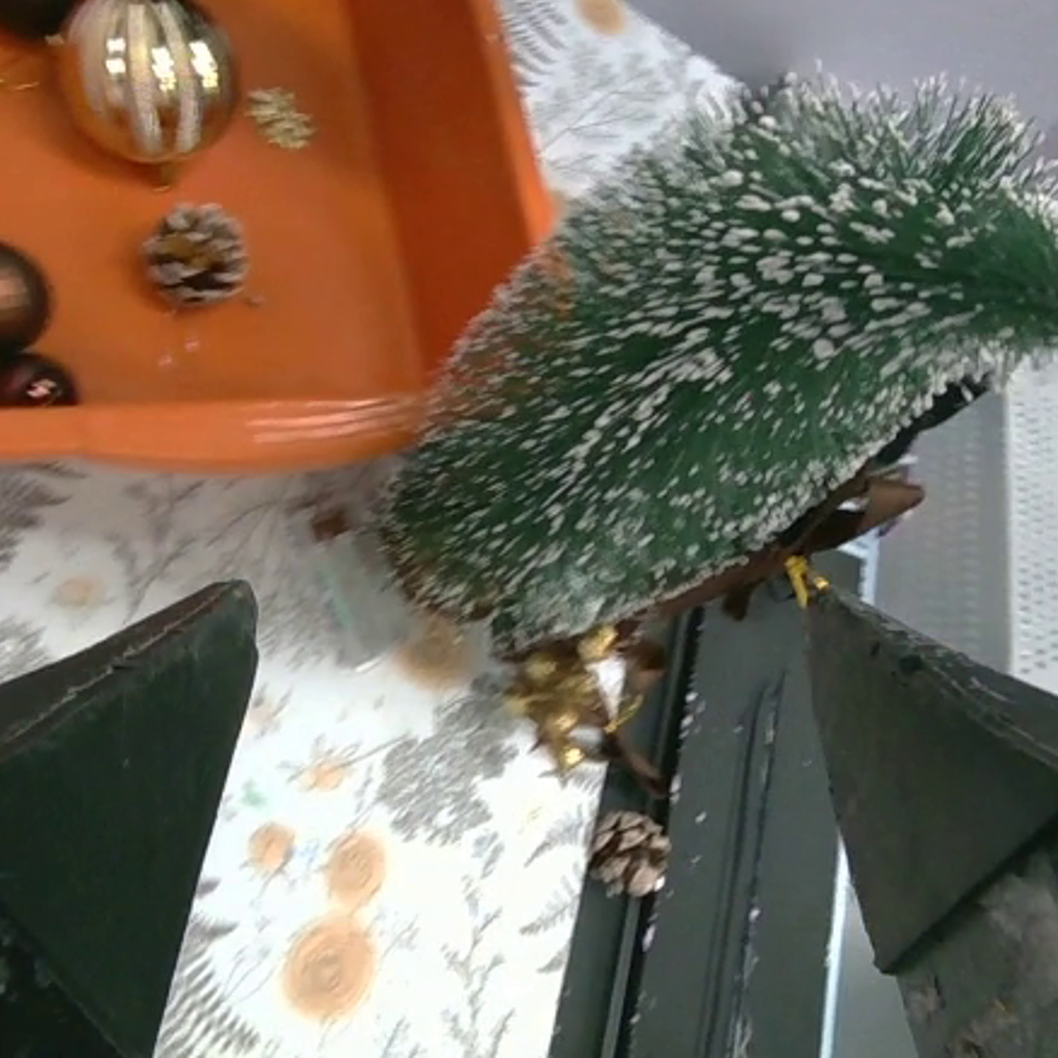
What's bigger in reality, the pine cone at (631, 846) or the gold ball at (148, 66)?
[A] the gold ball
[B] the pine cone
[A]
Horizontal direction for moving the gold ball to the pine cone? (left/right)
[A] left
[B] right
[B]
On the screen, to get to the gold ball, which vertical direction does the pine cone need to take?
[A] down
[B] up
[B]
